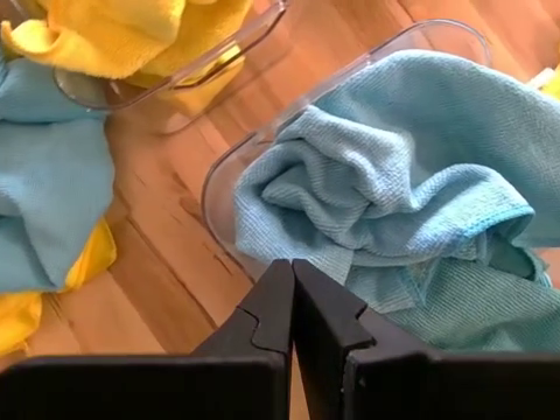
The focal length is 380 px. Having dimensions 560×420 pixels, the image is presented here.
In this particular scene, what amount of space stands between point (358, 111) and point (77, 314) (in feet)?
0.824

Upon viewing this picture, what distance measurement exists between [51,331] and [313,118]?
0.834ft

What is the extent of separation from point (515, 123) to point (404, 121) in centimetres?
5.5

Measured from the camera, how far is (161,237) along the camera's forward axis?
0.288 metres

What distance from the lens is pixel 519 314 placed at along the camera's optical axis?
0.226 meters

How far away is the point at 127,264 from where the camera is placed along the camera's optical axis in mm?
286

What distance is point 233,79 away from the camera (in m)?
0.296

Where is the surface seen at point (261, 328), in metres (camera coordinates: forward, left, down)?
(0.065, 0.003, 0.020)

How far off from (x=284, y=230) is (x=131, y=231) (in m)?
0.141

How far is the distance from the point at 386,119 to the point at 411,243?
0.071m

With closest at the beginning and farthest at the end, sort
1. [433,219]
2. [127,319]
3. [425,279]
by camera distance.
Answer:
[433,219] < [425,279] < [127,319]

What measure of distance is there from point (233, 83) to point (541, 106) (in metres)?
0.201

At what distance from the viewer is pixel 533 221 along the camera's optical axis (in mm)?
217

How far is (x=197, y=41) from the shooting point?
0.782ft

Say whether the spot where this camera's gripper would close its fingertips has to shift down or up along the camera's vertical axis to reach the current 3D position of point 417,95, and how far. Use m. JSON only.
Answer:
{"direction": "up", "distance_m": 0.082}

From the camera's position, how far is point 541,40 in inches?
12.17

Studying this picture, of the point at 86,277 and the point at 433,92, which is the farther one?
the point at 86,277

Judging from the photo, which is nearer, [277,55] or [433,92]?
[433,92]

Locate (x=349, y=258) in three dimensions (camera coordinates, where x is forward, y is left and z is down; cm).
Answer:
(20.9, -3.8, 2.7)

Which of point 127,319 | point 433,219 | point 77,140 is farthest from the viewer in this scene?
point 127,319

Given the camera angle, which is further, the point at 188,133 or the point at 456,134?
the point at 188,133

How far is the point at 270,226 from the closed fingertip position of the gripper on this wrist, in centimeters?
9.7

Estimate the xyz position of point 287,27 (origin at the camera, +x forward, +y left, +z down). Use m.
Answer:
(0.300, -0.006, -0.145)

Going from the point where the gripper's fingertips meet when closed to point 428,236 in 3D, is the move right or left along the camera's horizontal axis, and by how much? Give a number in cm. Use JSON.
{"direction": "right", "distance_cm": 6.9}

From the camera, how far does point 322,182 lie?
201 millimetres

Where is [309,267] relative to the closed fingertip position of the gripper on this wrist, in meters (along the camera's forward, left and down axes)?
(-0.012, -0.003, -0.004)

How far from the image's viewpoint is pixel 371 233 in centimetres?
21.0
